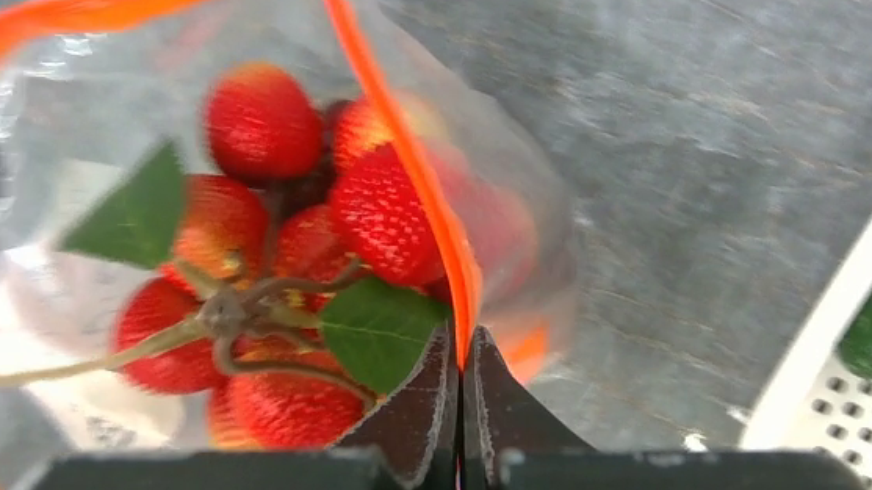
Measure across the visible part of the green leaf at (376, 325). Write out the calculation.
Physical size ~ 2.6 cm
Endpoints: (346, 369), (402, 288)
Size in pixels = sqrt((402 - 346)**2 + (369 - 288)**2) = 98 px
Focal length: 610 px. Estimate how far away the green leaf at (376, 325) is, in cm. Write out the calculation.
Depth = focal length * physical size / size in pixels = 610 * 2.6 / 98 = 16.2 cm
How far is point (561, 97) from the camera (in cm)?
31.8
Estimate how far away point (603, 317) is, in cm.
30.5
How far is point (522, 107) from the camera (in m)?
0.32
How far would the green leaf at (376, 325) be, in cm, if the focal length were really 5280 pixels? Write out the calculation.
Depth = focal length * physical size / size in pixels = 5280 * 2.6 / 98 = 140.1 cm
